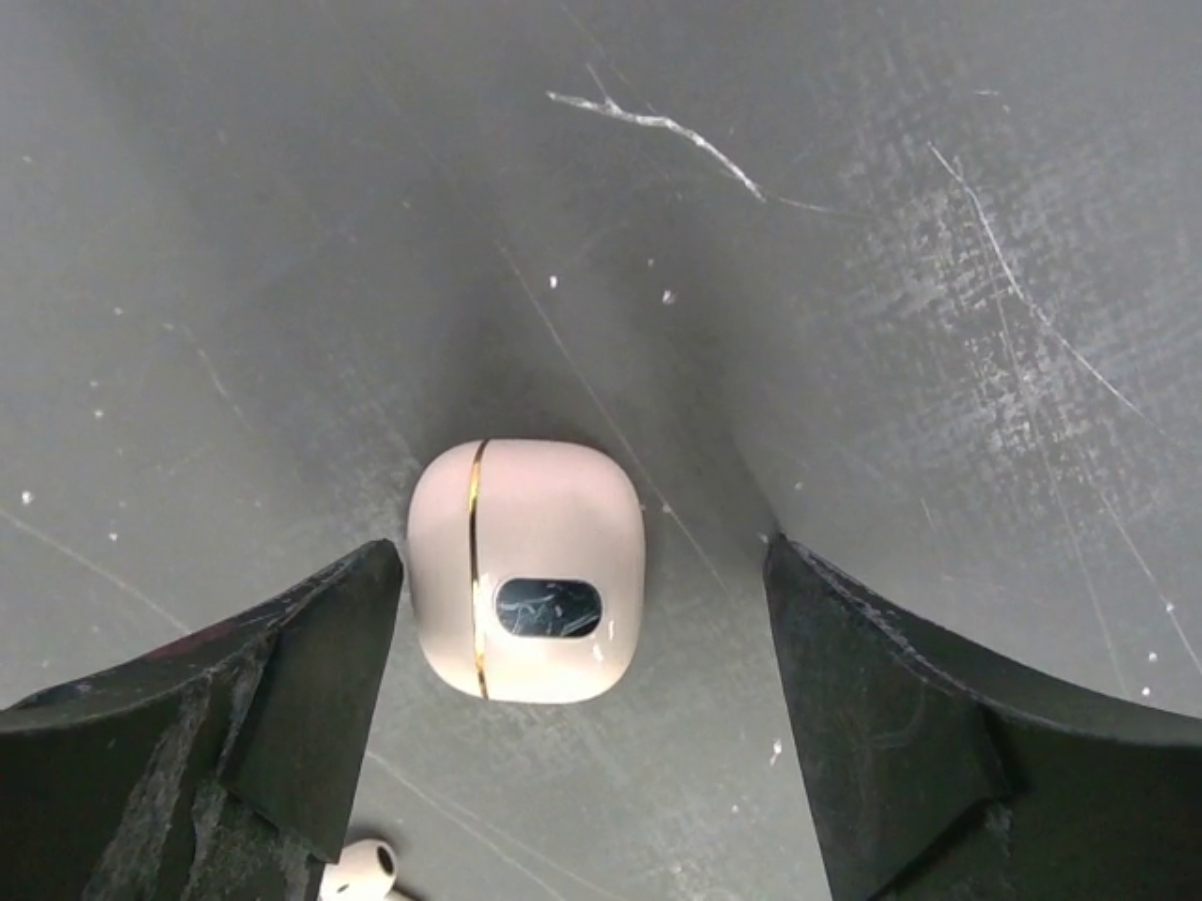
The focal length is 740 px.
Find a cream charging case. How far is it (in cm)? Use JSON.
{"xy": [528, 554], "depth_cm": 13.0}
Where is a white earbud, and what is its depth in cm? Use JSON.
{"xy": [365, 871], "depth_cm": 18.1}
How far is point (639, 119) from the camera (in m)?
0.126
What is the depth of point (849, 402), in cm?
13.9
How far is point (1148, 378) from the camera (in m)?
0.133
